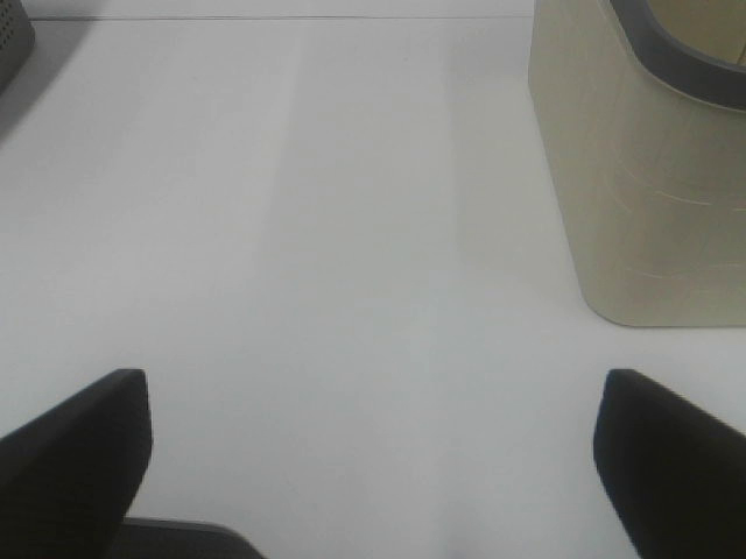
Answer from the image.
<question>Find the distance between the tall beige bin @ <618, 198> and the camera.</question>
<answer>It's roughly 33.6cm from the lens.</answer>
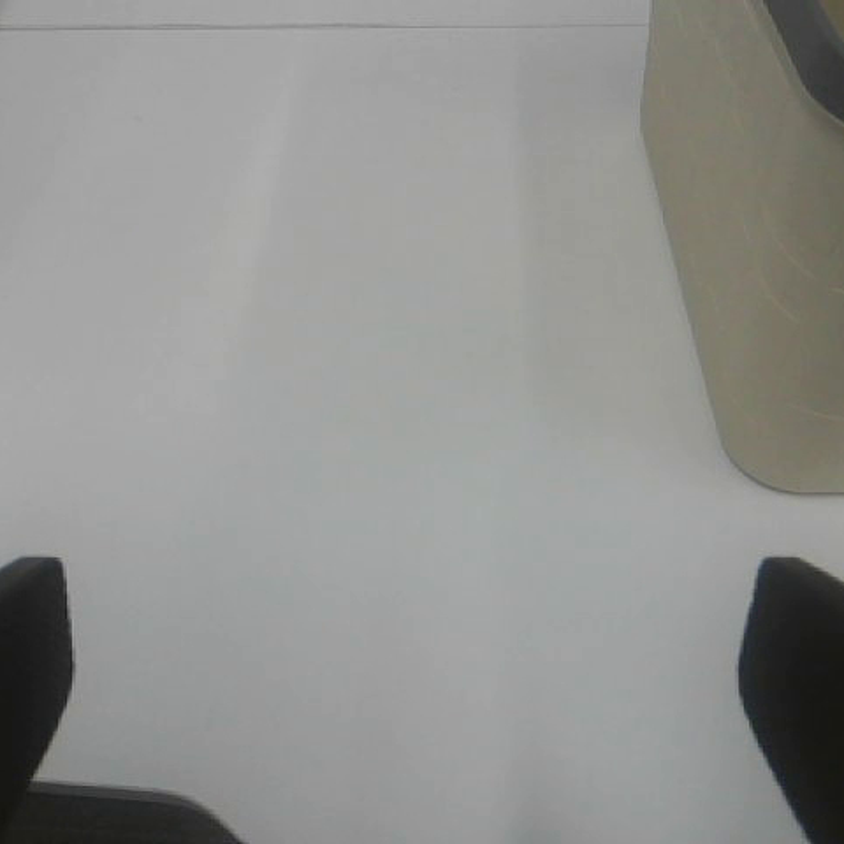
<question>Find the distance between the beige straight-walled bin @ <793, 264> and the camera.</question>
<answer>It's roughly 31.7cm from the lens.</answer>
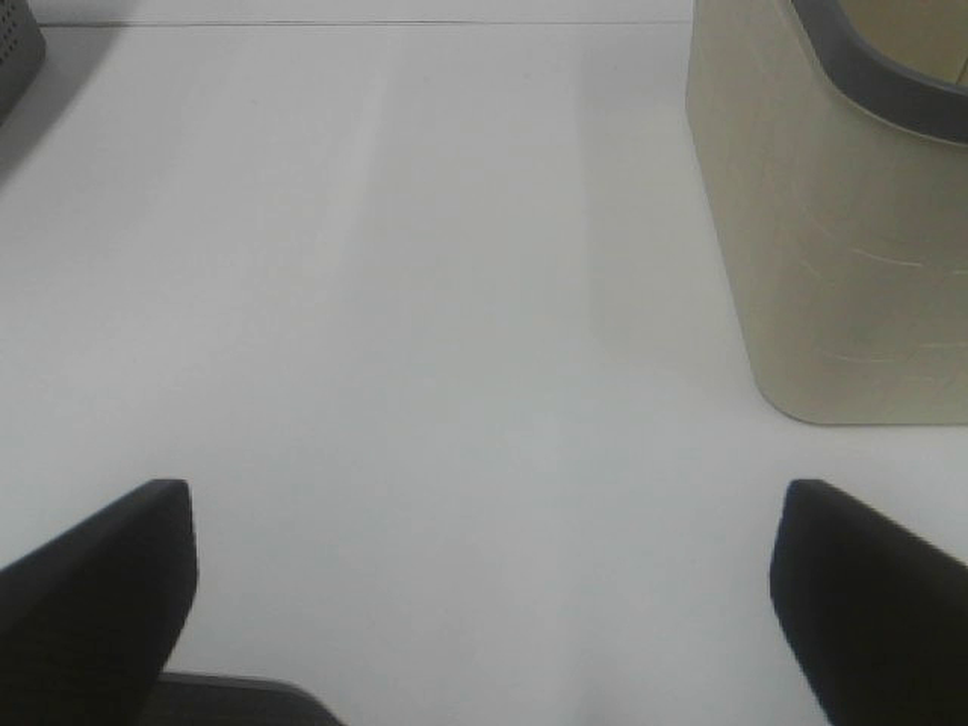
<question>Find the distance between the beige bin @ <825, 242> and the camera.</question>
<answer>It's roughly 31.7cm from the lens.</answer>
